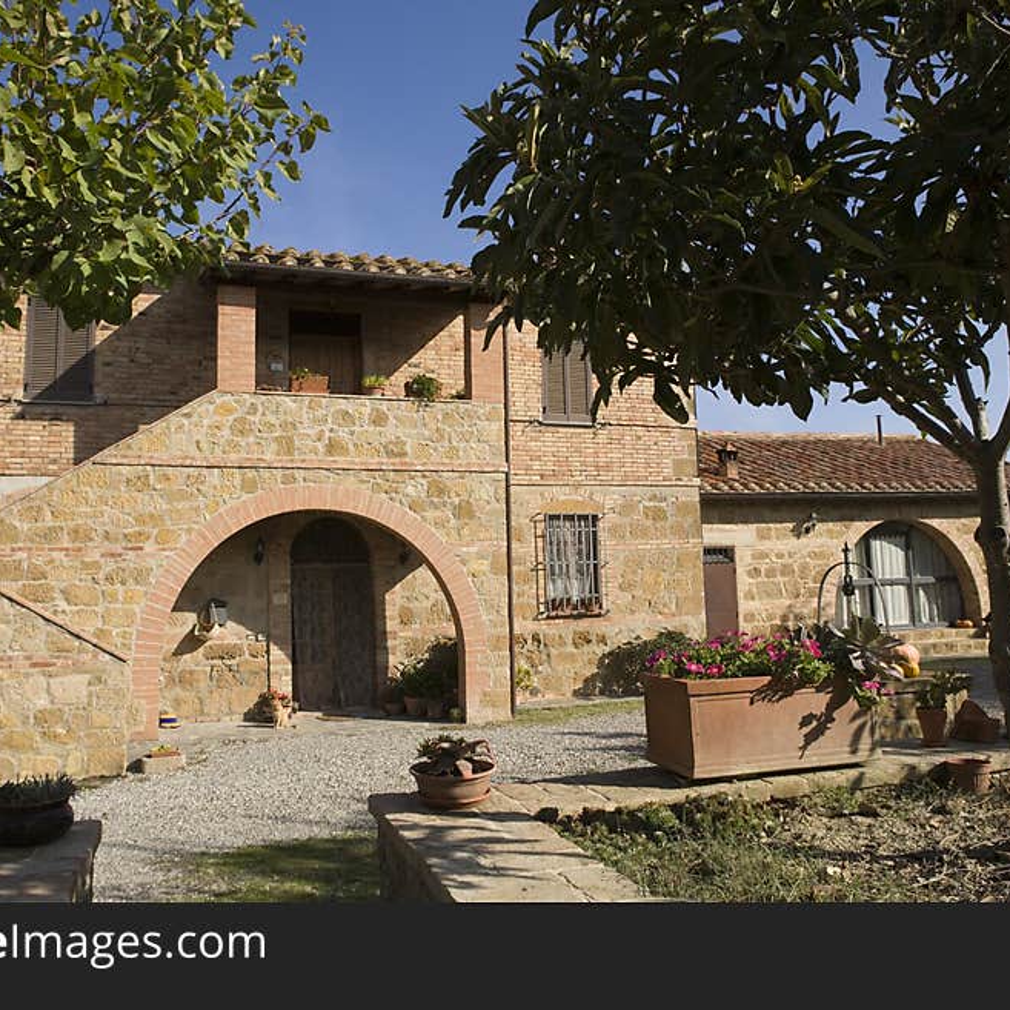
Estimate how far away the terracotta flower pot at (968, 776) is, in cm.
490.6
